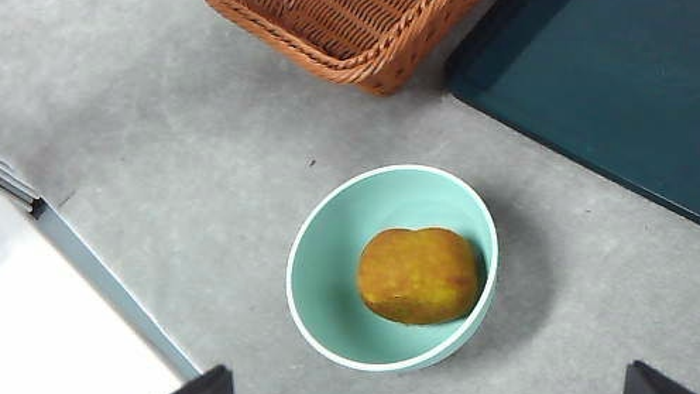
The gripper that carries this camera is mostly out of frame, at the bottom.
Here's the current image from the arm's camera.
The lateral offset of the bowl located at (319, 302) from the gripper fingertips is 6cm to the left.
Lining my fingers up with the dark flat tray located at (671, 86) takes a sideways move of 15cm to the right.
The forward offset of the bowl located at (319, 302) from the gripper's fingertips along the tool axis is 22cm.
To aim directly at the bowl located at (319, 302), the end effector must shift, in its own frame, down.
